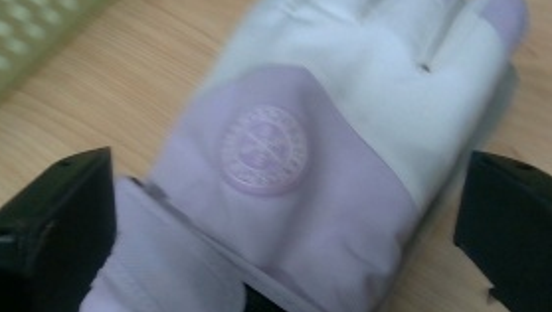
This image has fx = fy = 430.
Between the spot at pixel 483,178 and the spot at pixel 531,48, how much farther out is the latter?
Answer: Measured from the camera, the spot at pixel 531,48 sits behind the spot at pixel 483,178 by 14.5 centimetres.
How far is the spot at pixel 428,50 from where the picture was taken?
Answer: The z-distance from the camera to the spot at pixel 428,50 is 15.3 centimetres.
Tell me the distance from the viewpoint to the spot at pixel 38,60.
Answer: From the lens, the spot at pixel 38,60 is about 27.6 centimetres away.
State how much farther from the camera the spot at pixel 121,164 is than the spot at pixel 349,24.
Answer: Relative to the spot at pixel 349,24, the spot at pixel 121,164 is further back by 7.4 centimetres.
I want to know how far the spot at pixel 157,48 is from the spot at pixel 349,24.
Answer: The segment joining the spot at pixel 157,48 and the spot at pixel 349,24 has a length of 15.6 centimetres.
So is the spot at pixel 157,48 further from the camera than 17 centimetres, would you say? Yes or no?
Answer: yes
